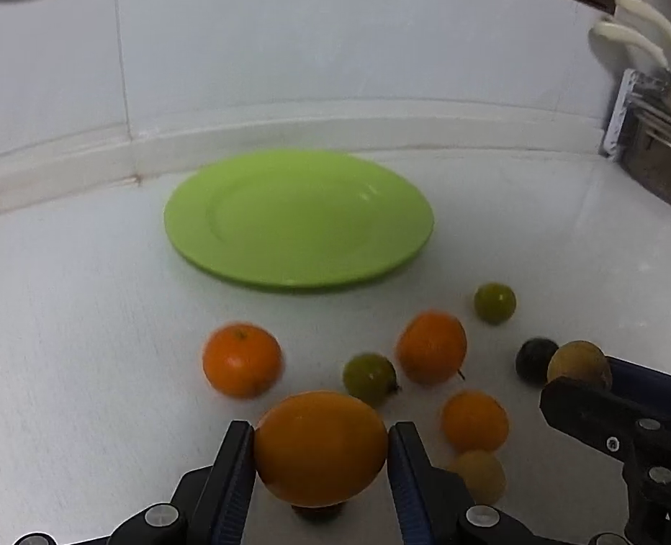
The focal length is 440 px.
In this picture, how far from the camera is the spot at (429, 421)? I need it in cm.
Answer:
22.3 cm from the camera.
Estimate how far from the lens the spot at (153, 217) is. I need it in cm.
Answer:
Somewhere near 37.5 cm.
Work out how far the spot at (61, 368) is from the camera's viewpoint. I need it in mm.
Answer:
Roughly 231 mm from the viewpoint.
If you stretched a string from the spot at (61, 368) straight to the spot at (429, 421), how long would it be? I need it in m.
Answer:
Estimated: 0.222 m.
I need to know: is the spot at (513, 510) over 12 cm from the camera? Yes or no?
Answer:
yes
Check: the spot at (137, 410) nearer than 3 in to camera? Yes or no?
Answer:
no
